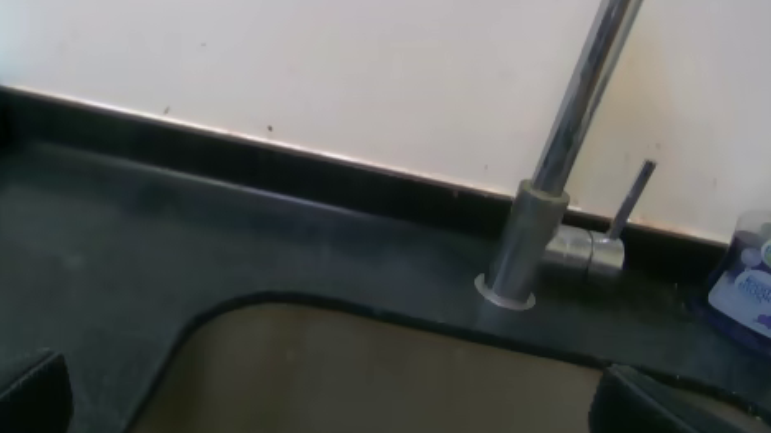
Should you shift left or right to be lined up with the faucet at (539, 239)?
right
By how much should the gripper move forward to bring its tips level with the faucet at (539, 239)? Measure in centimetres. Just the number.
26.9
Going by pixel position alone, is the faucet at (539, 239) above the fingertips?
yes
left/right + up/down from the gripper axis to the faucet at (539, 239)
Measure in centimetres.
right 14.5, down 14.0
